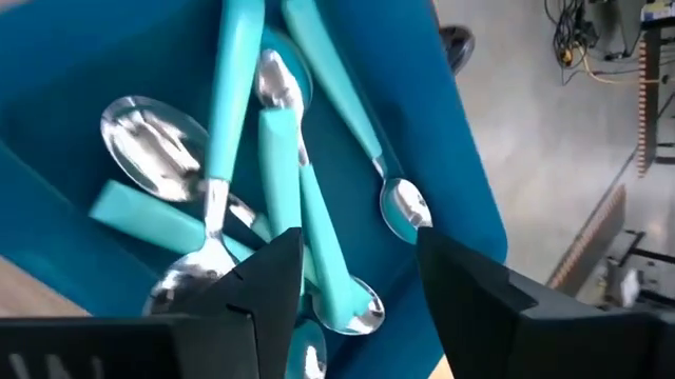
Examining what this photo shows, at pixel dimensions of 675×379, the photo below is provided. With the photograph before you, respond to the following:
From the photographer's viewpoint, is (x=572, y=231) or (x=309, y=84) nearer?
(x=309, y=84)

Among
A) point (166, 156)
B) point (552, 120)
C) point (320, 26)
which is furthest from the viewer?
point (552, 120)

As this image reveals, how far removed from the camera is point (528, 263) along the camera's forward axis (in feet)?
8.067

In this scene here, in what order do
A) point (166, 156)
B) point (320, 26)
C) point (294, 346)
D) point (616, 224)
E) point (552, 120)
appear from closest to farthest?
point (166, 156) < point (320, 26) < point (294, 346) < point (552, 120) < point (616, 224)

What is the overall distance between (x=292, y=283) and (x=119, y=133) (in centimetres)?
10.1

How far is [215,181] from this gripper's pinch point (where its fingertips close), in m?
0.072

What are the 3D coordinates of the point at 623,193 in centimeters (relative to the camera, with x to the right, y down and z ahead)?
(283.7, 5.1, 336.3)

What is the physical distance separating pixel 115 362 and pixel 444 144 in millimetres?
217

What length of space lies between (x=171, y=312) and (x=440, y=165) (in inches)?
7.43

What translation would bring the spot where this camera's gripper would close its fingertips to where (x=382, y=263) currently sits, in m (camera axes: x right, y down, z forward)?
(0.026, 0.041, 0.161)

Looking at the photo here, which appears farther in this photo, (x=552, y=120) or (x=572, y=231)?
(x=572, y=231)

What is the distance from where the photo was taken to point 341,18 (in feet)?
0.665

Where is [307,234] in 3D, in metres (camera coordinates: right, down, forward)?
(-0.017, 0.027, 0.201)

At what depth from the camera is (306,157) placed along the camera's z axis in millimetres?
194

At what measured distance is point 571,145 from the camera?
2.541 meters

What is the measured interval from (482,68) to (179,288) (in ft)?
6.350

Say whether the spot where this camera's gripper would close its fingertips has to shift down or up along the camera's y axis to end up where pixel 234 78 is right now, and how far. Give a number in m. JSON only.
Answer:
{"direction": "up", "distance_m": 0.067}

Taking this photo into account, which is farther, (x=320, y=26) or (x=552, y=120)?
(x=552, y=120)

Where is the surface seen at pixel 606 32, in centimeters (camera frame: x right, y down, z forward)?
(201.7, -116.3, 254.0)

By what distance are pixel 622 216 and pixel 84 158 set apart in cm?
453.1

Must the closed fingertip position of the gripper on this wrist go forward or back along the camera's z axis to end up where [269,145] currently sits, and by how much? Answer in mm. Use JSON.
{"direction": "forward", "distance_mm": 59}

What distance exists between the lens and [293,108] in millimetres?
185

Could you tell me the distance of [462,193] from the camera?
9.74 inches

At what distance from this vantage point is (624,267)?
3444 millimetres

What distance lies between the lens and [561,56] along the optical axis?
220.1 centimetres

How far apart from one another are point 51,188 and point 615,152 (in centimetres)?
398.6

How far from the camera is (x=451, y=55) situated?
0.233 m
